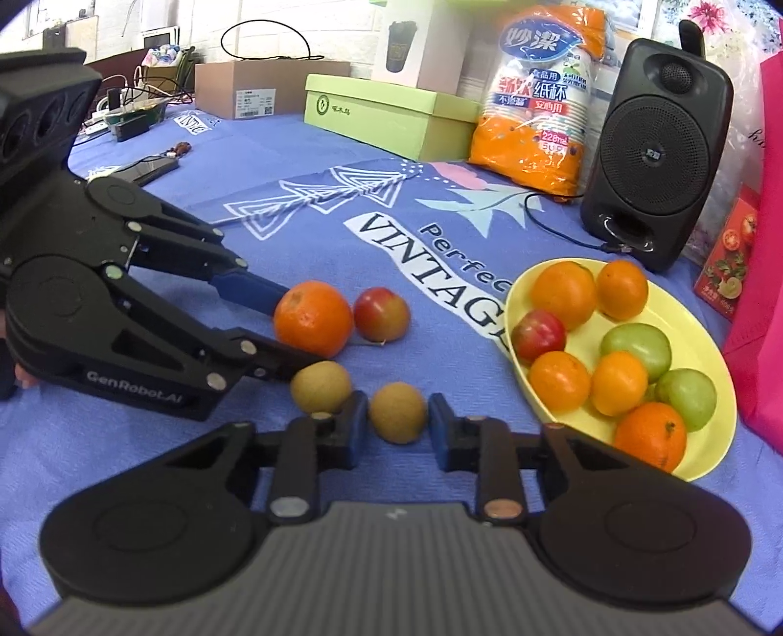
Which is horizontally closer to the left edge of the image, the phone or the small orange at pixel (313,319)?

the phone

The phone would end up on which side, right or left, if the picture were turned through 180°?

right

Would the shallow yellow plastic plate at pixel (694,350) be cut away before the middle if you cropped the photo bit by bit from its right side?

yes

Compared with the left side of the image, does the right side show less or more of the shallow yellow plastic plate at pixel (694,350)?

more

